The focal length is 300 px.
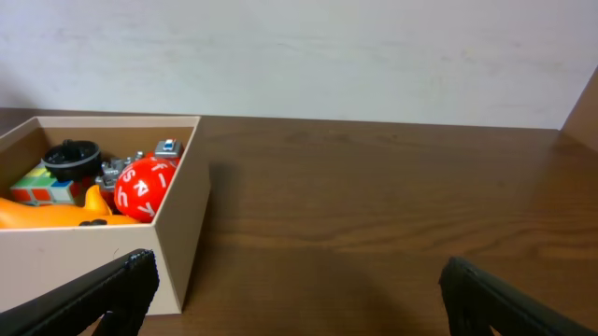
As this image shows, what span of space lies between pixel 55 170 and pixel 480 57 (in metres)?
0.657

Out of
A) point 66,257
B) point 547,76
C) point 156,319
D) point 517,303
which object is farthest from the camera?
point 547,76

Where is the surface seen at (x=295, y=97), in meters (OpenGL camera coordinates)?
(-0.001, 0.134, -0.587)

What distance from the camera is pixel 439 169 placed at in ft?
1.533

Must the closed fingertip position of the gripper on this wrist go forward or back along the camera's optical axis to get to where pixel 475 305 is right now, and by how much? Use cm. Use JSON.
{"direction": "back", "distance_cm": 1.7}

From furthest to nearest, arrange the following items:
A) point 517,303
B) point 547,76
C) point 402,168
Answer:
point 547,76 > point 402,168 > point 517,303

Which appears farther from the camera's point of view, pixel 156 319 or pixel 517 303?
pixel 156 319

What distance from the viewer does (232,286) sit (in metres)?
0.278

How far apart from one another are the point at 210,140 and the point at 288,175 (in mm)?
167

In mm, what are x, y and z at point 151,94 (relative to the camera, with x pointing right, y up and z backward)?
(-281, 140, -586)

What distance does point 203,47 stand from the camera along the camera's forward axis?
1.764ft

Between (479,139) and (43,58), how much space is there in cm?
82.2

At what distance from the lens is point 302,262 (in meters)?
0.304

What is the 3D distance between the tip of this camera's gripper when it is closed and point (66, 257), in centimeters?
18.5

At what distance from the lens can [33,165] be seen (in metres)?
0.332

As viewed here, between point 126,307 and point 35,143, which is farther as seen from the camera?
point 35,143

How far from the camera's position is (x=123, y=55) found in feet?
1.793

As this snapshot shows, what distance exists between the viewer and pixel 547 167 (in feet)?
1.596

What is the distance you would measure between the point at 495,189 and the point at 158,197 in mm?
437

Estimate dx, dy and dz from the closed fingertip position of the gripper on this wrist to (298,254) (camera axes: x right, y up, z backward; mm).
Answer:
(3, -56, -219)

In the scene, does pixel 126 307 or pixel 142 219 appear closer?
pixel 126 307

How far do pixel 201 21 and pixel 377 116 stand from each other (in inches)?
14.45

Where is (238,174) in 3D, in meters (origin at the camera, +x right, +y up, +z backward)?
(-0.083, -0.011, -0.436)

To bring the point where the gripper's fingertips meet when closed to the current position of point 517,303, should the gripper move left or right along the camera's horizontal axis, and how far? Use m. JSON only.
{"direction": "right", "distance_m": 0.048}

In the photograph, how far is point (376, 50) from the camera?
53.8cm

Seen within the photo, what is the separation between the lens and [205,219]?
1.151 feet

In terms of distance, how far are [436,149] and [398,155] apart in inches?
3.06
